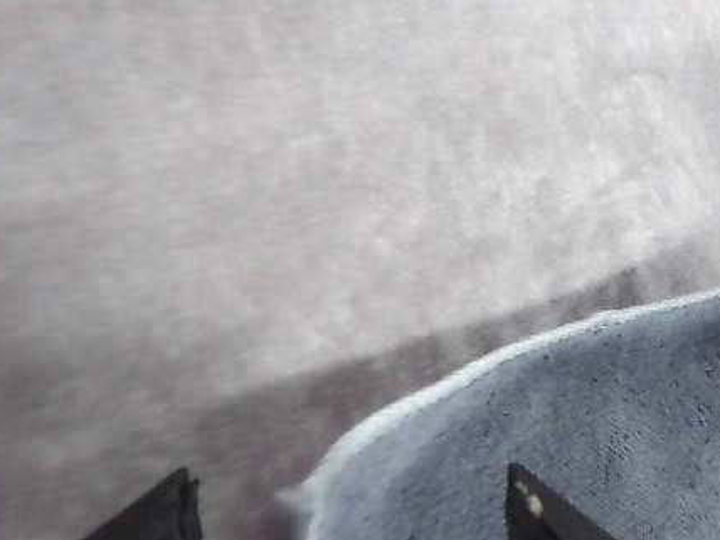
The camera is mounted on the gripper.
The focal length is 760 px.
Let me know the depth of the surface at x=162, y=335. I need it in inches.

Close to 6.1 in.

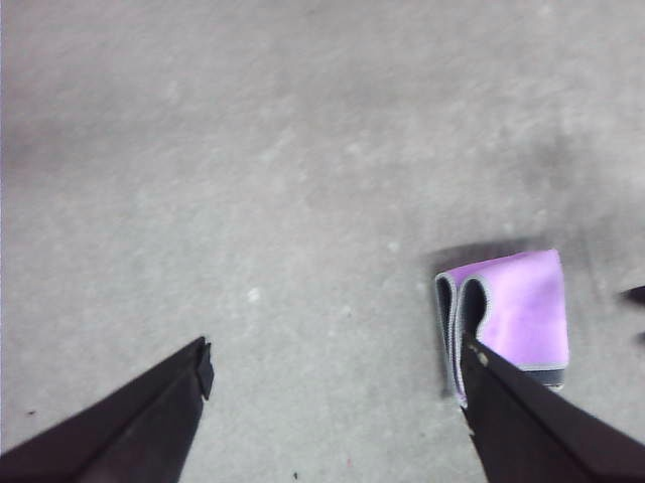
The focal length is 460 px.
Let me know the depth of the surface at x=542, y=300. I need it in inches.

Close to 16.4 in.

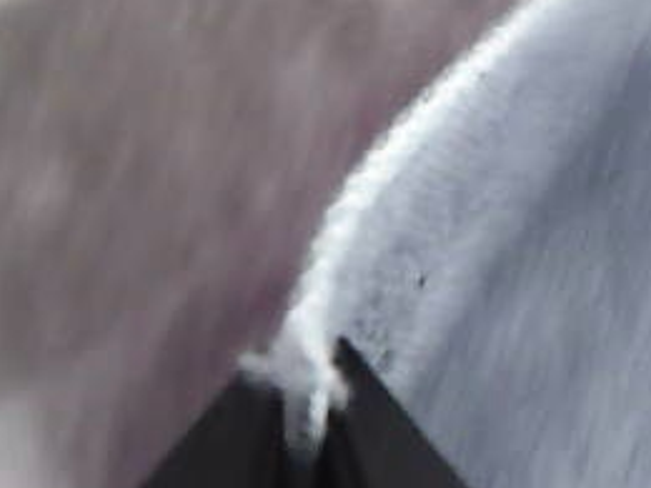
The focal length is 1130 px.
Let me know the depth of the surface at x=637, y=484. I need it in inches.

Close to 8.7 in.

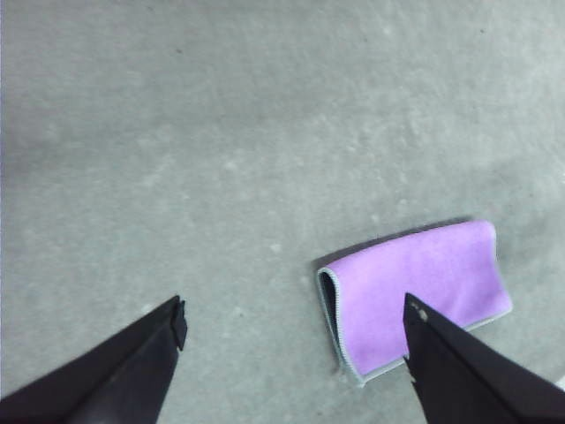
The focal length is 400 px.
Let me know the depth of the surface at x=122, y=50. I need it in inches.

Close to 13.7 in.

